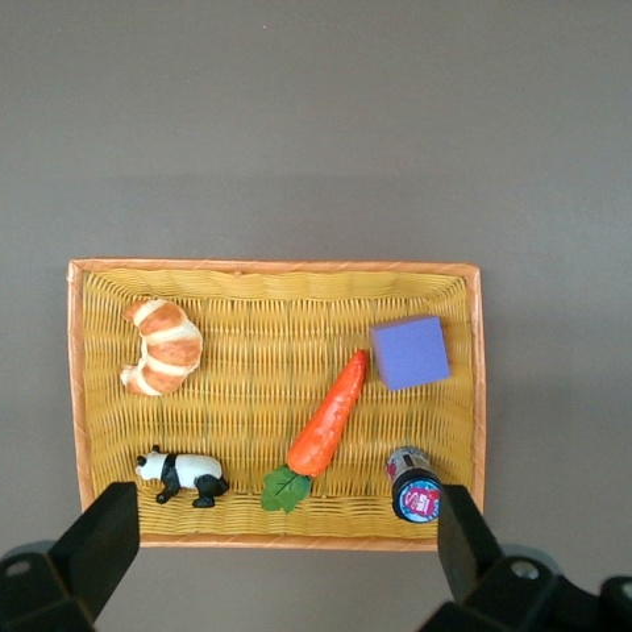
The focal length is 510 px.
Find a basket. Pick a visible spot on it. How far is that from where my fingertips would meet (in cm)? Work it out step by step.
Where the fingertips would meet: pixel (288, 514), depth ~ 16.4 cm
Basket: pixel (282, 325), depth ~ 54.9 cm
Forward = object depth - fingertip depth = 54.9 - 16.4 = 38.5 cm
Right of the fingertips ~ -3.0 cm
Down from the fingertips ~ -5.8 cm
Distance = sqrt(forward**2 + right**2 + down**2) = sqrt(38.5**2 + (-3.0)**2 + (-5.8)**2) = 39.0 cm
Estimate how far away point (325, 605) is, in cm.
57.4
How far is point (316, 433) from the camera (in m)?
0.521
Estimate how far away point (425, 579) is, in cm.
57.3
